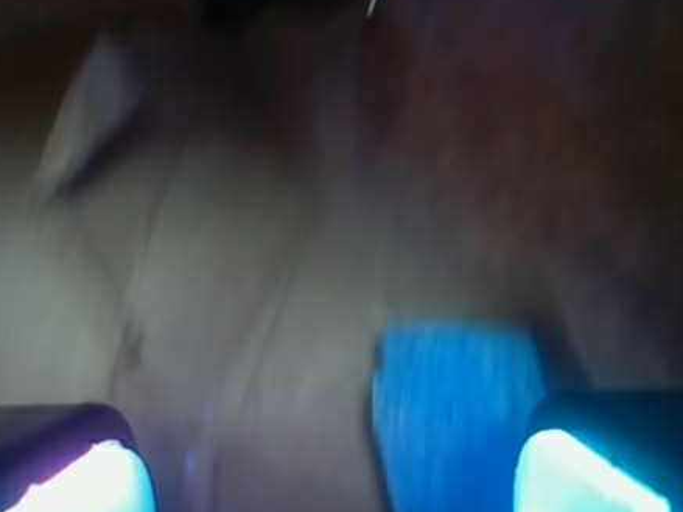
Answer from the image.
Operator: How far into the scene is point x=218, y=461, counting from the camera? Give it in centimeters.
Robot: 9.1 cm.
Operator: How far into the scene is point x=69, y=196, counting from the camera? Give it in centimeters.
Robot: 9.6 cm.
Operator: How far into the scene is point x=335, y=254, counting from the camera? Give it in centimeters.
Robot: 10.7 cm.
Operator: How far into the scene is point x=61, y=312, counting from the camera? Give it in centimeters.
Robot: 9.0 cm.
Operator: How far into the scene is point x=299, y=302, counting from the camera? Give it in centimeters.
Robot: 10.4 cm.
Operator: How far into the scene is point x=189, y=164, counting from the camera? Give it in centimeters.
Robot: 10.5 cm.
